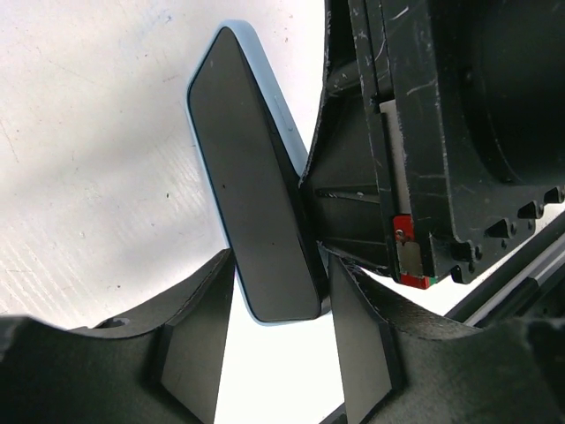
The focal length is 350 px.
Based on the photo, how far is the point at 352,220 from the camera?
0.130 metres

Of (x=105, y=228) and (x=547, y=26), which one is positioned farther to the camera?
(x=105, y=228)

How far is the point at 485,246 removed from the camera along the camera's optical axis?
0.078m

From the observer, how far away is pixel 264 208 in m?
0.166

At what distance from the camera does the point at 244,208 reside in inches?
7.15

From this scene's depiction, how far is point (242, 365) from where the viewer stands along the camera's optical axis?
23.8 centimetres

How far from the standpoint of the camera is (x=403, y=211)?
8.9 cm

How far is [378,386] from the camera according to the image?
2.78 inches

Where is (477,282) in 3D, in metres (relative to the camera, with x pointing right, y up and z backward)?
(0.172, -0.058, -0.307)

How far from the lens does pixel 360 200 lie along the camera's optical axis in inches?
4.87

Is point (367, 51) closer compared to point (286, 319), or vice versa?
point (367, 51)

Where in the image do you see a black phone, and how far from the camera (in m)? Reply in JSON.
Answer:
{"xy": [256, 203], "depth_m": 0.171}

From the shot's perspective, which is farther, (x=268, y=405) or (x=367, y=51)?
(x=268, y=405)

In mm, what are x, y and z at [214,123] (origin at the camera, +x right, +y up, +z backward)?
(-38, 52, -190)

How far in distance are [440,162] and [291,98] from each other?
0.184 m

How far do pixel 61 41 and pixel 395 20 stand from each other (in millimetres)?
198

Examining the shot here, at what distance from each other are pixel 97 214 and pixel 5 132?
0.205ft

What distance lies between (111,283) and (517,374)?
21.7 centimetres
